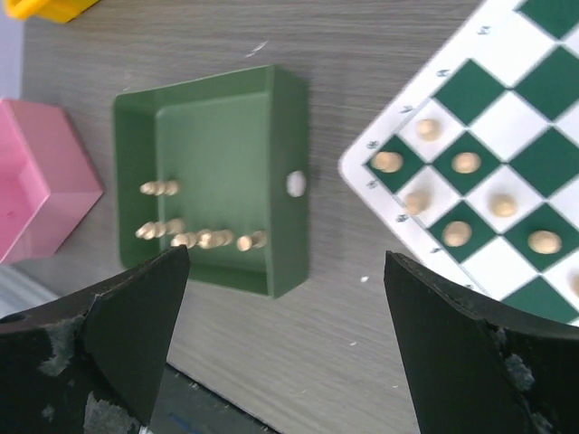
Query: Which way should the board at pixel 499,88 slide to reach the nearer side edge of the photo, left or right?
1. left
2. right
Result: 2
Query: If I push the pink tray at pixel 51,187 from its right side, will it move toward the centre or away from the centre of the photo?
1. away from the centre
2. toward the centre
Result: 1
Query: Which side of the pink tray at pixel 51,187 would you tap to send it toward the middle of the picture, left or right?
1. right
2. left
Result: 2
